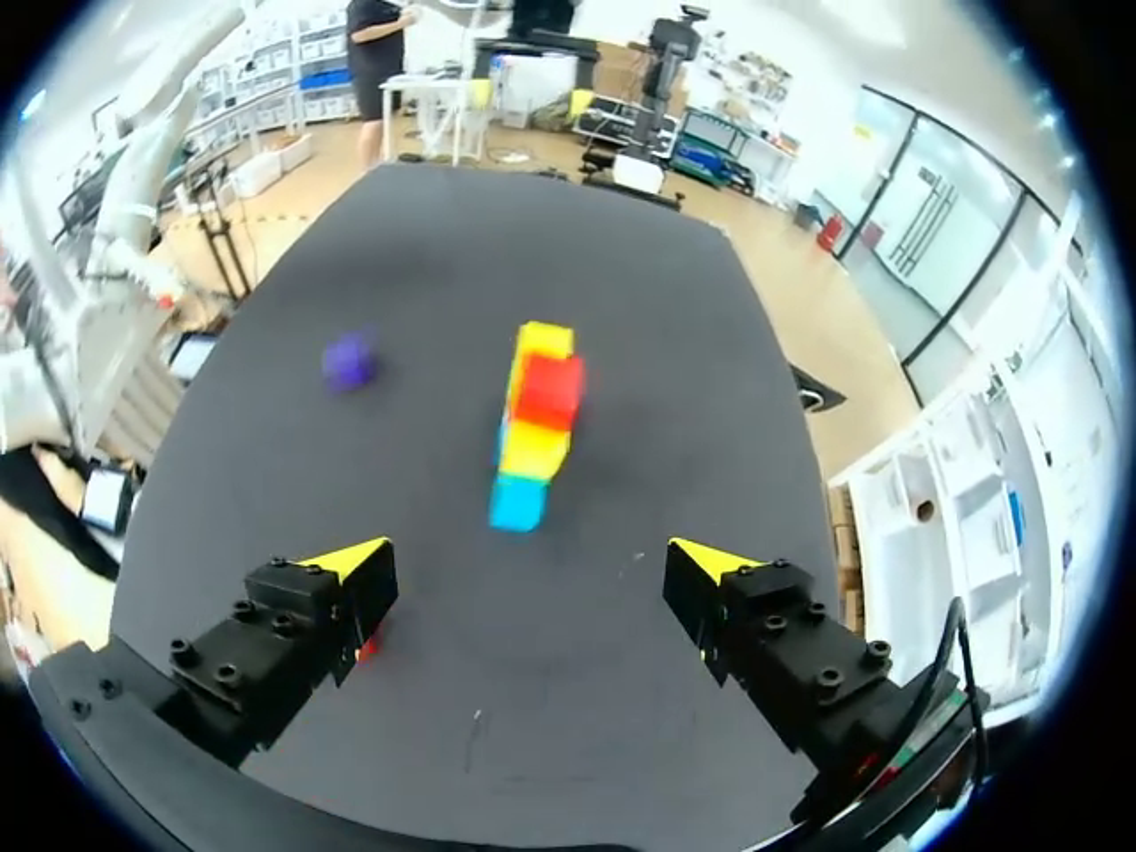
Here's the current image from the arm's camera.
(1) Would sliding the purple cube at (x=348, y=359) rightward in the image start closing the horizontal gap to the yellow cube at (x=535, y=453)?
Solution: yes
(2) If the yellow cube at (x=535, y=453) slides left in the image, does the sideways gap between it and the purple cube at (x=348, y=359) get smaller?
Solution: yes
